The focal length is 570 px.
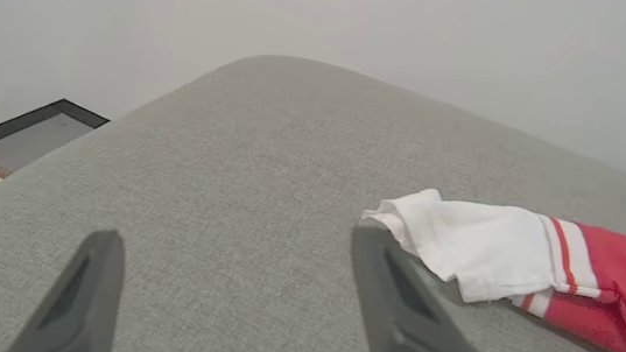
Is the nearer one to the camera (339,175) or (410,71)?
(339,175)

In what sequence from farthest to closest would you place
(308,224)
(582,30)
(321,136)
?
(582,30) → (321,136) → (308,224)

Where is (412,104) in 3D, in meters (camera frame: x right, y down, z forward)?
(0.087, -0.064, 0.526)

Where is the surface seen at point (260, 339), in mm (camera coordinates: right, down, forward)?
(-26, 78, 273)

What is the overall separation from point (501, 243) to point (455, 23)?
476 mm

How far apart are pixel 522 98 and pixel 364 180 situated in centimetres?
42.9

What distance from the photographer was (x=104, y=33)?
925mm

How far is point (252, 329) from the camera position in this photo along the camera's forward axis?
0.905 ft

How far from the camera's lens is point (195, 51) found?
881mm

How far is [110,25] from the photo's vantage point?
91.3 centimetres

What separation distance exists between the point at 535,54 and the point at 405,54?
156mm

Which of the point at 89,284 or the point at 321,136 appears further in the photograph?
the point at 321,136

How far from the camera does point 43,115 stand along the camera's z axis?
1.042m

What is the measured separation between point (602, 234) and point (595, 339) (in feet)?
0.180

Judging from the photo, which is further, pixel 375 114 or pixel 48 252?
pixel 375 114

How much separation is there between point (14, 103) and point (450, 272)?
89.6cm

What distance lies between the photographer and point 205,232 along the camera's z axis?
1.045 feet

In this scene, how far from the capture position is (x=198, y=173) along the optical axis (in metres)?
0.362

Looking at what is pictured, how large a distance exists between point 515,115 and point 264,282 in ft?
1.820

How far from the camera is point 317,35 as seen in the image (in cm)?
79.6

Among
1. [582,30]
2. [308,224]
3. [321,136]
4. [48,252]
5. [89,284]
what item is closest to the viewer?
[89,284]

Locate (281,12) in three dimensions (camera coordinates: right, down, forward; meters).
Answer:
(-0.046, -0.231, 0.800)

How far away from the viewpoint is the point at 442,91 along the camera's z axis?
2.542 ft
